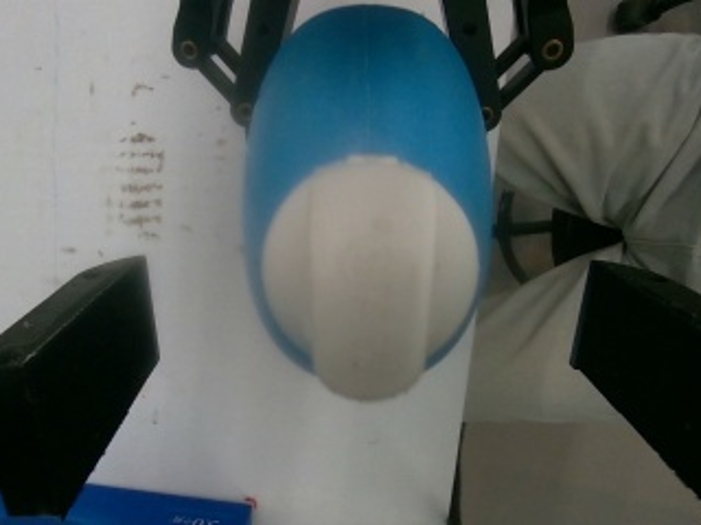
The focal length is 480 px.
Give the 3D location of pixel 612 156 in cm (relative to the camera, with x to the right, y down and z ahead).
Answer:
(23.9, -9.8, 45.3)

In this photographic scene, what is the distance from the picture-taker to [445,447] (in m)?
0.347

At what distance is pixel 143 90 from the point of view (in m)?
0.312

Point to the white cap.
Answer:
(371, 281)

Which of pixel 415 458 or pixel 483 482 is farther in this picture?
pixel 483 482

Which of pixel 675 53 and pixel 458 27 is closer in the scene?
pixel 458 27

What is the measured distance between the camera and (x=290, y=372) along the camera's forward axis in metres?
0.336

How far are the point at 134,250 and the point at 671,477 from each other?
1206 mm

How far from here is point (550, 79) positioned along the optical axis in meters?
0.442

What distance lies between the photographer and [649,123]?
0.433 meters

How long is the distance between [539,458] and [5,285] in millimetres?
1048

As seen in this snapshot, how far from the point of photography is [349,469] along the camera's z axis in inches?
13.63

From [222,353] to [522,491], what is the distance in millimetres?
950

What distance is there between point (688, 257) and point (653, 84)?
0.154m

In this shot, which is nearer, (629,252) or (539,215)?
(629,252)

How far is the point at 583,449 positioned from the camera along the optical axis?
1043 millimetres

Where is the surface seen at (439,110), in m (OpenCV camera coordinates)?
(0.016, -0.028, 0.087)

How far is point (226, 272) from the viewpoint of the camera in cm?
32.7
